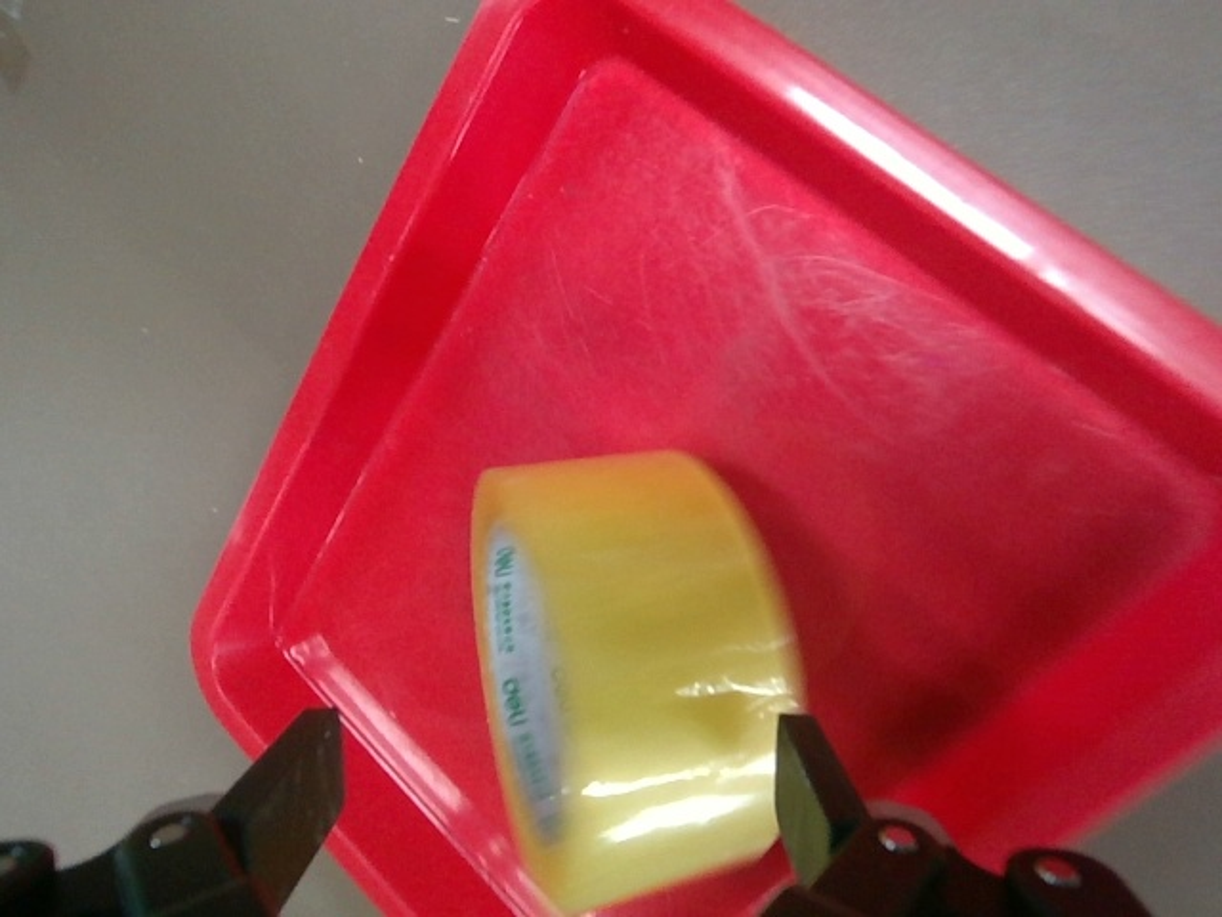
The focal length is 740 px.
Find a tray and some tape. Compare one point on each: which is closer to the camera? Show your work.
Tray: pixel (860, 383), depth ≈ 21.3 cm
Tape: pixel (631, 746), depth ≈ 15.7 cm
Compare the depths: 15.7 < 21.3
Closer: tape
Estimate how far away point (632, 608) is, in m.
0.165
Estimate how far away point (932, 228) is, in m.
0.184
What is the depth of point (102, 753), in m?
0.422
